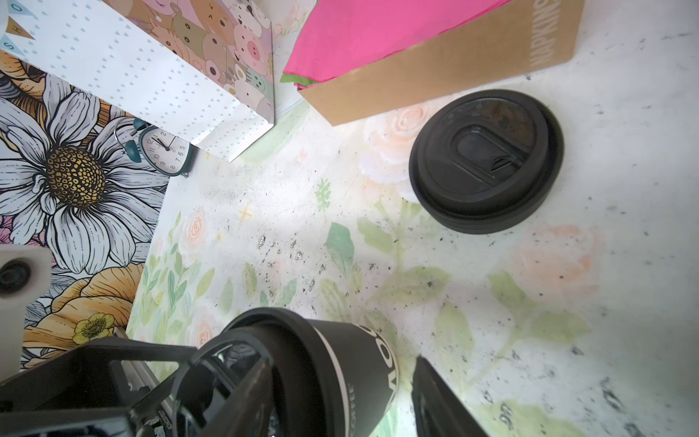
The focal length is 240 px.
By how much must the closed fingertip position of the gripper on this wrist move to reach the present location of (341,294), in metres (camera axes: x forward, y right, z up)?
(0.137, -0.002, -0.008)

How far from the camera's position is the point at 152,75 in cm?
25.9

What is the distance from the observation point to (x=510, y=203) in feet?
0.480

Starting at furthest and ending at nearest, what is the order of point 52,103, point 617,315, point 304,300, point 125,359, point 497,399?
point 52,103 > point 304,300 > point 125,359 > point 497,399 > point 617,315

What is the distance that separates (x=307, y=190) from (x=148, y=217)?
0.473 meters

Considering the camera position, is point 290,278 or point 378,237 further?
point 290,278

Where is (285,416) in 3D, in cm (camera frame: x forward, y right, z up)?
(8.8, -2.1, -6.3)

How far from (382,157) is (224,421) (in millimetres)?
217

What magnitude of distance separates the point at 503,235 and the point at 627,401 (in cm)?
9.6

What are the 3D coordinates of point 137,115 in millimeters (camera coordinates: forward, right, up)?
(297, -250, 128)

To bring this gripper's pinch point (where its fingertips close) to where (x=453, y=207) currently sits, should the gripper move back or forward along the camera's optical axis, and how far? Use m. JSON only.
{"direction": "forward", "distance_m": 0.065}

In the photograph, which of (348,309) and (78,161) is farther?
(78,161)

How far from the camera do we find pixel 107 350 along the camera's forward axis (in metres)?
0.175

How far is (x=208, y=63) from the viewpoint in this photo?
27.4 centimetres

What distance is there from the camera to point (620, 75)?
15.1 cm

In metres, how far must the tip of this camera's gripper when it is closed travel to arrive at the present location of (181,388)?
0.091

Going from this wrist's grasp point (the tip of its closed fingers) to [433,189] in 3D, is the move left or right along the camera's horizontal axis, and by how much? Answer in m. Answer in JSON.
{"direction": "right", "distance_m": 0.059}

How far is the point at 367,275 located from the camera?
0.724ft

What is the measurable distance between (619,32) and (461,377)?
9.09 inches

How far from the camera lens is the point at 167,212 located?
502 mm

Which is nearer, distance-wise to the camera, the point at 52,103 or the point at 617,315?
the point at 617,315

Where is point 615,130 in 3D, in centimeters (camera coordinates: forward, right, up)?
(14.7, 16.4, 5.5)

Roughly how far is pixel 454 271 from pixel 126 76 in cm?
36.5

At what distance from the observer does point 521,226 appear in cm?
16.4

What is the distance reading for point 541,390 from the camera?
0.144m

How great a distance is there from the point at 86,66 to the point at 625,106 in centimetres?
44.3

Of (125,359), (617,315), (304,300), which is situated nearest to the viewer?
(617,315)
